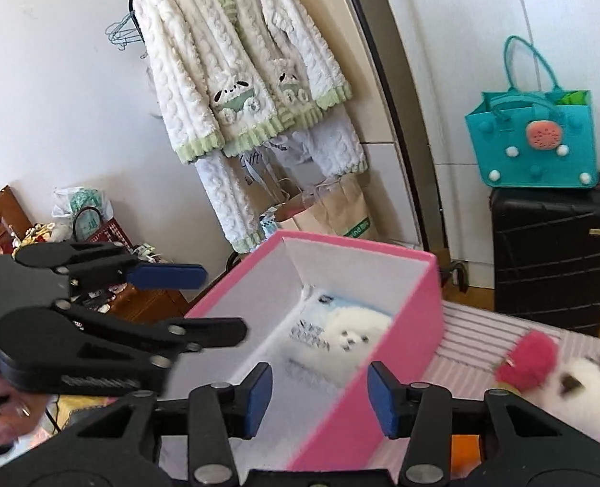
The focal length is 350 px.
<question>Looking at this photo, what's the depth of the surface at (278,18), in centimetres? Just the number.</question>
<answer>92</answer>
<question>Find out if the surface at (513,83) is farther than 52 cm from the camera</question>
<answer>Yep</answer>
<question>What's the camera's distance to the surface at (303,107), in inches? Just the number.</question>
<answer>41</answer>
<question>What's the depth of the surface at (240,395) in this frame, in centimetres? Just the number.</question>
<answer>9</answer>
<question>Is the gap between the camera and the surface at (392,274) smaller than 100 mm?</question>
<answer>Nope</answer>
